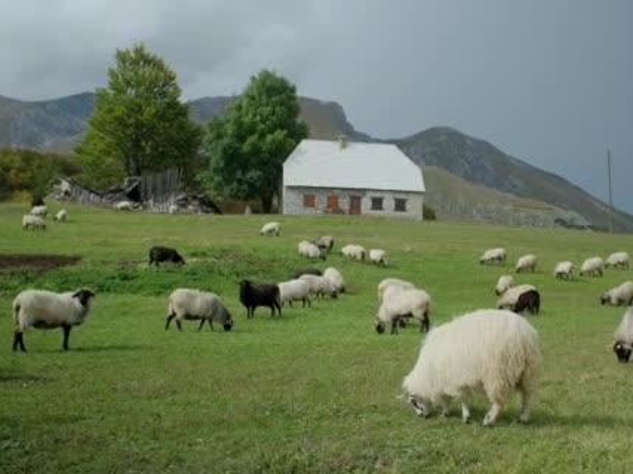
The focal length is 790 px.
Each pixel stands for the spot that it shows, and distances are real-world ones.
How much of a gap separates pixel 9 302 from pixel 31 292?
1048cm

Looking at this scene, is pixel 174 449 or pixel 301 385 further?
pixel 301 385

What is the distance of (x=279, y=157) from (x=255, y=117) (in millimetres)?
4715

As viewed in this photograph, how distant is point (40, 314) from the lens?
1901 centimetres

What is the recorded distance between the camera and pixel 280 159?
80.2 metres

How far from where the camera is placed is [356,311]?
1129 inches

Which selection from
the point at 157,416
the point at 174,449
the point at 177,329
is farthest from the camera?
the point at 177,329

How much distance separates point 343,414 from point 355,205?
62548 millimetres

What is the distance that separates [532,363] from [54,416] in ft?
22.3

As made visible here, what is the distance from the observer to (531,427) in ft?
34.9

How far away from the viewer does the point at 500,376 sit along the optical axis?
1059 centimetres

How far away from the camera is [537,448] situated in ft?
30.9

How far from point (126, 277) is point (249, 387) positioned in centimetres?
2077

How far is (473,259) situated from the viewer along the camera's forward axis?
4394cm

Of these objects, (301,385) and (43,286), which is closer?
(301,385)

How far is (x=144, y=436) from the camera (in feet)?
34.2

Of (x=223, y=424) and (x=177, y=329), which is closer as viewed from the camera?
(x=223, y=424)

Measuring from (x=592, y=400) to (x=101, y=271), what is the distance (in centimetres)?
2557

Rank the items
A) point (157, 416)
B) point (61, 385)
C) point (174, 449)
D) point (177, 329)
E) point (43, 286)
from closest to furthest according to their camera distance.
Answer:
point (174, 449) → point (157, 416) → point (61, 385) → point (177, 329) → point (43, 286)

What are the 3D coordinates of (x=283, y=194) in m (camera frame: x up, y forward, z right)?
(3.95, 74.11, -3.03)

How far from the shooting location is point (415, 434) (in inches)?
405

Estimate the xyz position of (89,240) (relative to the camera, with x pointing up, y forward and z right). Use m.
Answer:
(-0.21, 45.70, -12.90)

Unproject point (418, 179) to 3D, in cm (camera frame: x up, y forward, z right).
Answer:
(545, 7512, 978)
